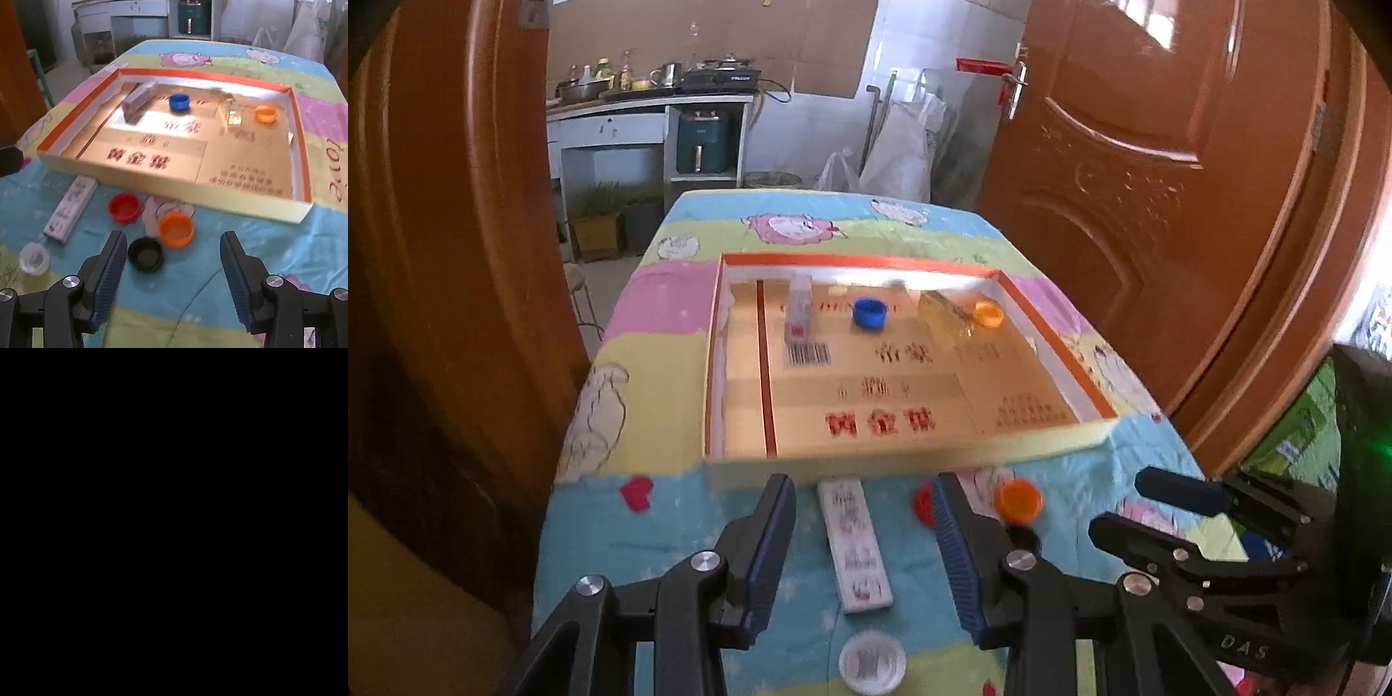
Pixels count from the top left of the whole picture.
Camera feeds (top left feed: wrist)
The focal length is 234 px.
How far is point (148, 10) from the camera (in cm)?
139.0
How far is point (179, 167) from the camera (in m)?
0.254
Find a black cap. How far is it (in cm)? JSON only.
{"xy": [146, 254], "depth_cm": 18.2}
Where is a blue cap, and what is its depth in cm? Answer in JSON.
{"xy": [179, 102], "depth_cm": 33.4}
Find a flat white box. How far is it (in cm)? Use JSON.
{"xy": [71, 208], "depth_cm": 21.3}
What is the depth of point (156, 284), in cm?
17.2
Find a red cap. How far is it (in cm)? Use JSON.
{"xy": [124, 207], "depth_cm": 22.0}
